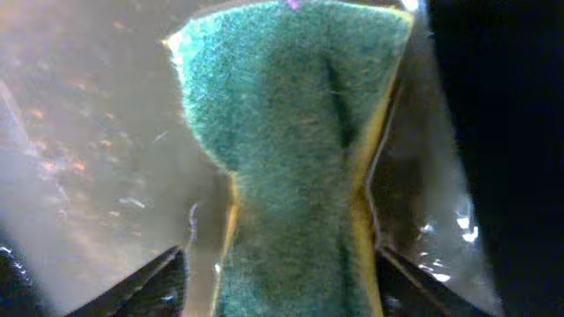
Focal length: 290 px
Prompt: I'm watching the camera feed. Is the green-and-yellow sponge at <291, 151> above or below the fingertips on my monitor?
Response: Above

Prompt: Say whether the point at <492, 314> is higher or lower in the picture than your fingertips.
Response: Lower

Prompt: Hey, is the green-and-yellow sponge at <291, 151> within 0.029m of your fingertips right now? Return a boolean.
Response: False

